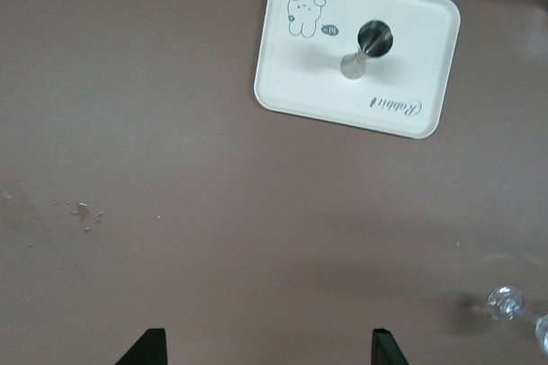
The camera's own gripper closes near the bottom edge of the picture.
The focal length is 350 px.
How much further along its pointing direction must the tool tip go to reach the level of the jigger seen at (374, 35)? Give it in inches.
12.1 in
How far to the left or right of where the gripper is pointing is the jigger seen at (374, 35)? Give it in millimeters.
Right: 118 mm
